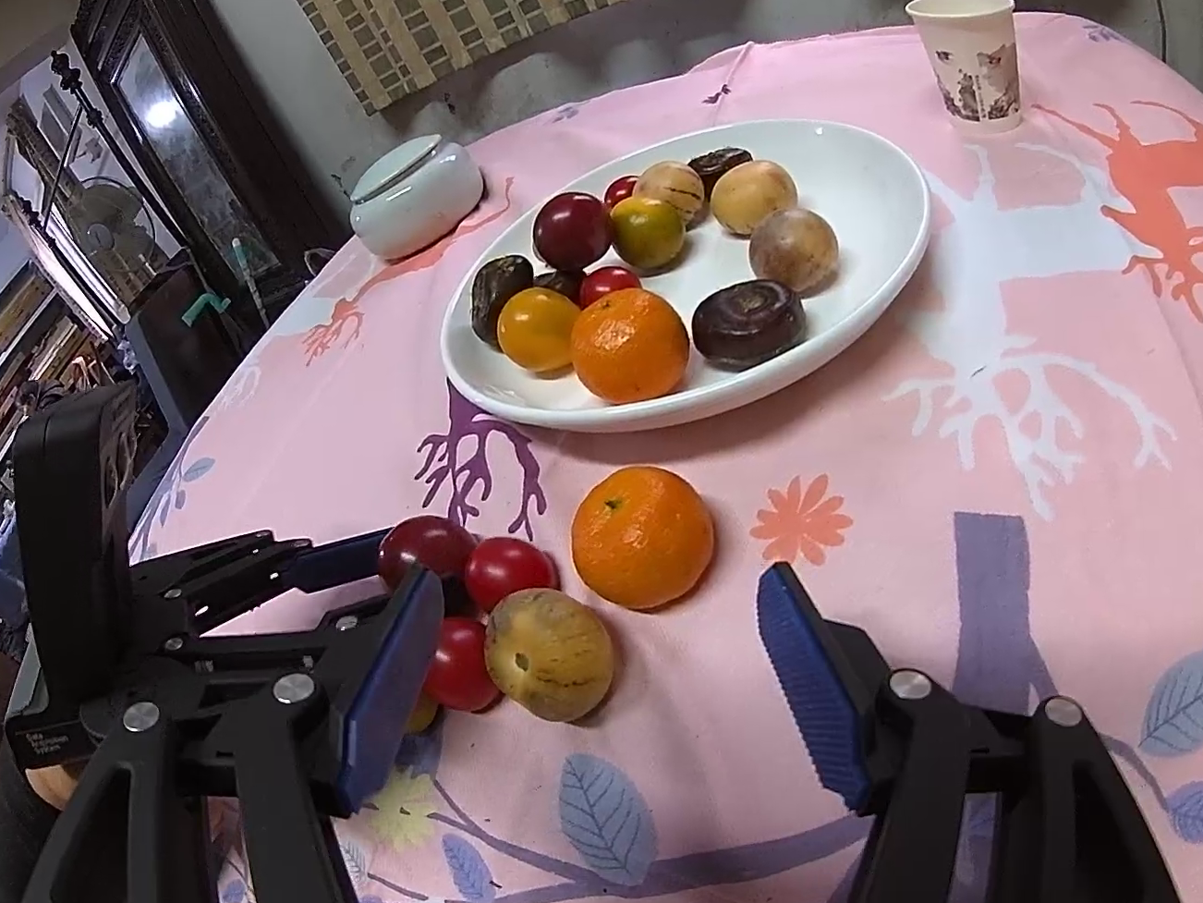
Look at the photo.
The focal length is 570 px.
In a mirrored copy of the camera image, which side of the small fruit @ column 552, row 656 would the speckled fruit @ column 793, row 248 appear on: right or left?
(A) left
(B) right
(A) left
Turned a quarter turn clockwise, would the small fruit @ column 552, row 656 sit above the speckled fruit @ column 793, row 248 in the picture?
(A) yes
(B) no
(A) yes
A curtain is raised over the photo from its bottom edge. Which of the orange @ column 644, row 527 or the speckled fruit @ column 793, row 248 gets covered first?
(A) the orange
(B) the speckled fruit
(A) the orange
